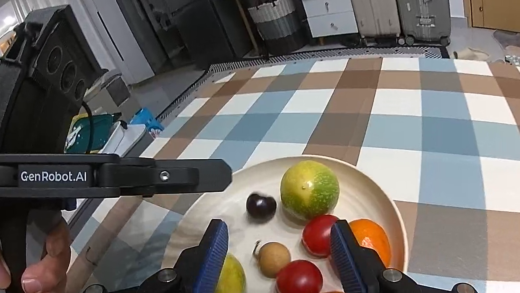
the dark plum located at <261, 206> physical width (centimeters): 2.6
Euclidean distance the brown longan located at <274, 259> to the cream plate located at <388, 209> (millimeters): 86
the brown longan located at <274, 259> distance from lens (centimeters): 16.9
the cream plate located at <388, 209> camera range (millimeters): 167
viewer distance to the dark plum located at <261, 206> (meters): 0.212
